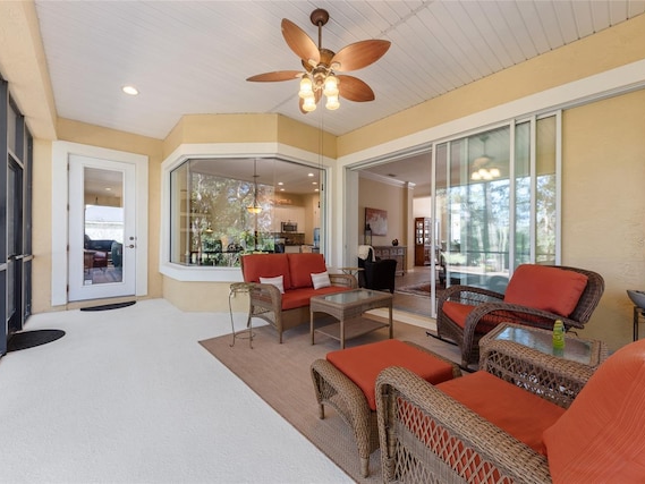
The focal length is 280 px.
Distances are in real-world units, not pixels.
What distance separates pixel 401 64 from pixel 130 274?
16.5ft

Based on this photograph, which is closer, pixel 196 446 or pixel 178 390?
pixel 196 446

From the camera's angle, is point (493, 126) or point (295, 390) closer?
point (295, 390)

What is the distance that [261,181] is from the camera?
178 inches

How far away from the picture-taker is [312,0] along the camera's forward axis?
2116 millimetres

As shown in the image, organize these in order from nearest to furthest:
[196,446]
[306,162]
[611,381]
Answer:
1. [611,381]
2. [196,446]
3. [306,162]

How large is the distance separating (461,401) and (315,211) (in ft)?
13.3

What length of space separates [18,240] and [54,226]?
0.75 m

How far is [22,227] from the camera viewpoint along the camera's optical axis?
3.35m

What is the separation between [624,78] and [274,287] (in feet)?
11.6

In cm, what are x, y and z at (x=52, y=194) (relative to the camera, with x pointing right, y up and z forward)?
(-387, 68, 396)

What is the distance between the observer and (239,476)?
4.32 feet

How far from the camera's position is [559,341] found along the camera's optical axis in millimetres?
1635

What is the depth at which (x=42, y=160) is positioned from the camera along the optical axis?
3.91m

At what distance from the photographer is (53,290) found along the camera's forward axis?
13.1 feet

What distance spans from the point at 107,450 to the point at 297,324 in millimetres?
2091

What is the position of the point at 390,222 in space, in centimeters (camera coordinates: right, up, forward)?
(204, 58, 861)

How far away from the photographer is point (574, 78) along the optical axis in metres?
2.61

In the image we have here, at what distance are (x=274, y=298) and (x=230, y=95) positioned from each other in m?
2.58

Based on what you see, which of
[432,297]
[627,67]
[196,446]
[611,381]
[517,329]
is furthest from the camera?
[432,297]

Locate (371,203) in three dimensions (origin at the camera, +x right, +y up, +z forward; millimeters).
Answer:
(1351, 1079, 7961)

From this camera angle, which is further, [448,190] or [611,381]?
[448,190]

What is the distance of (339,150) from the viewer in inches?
191
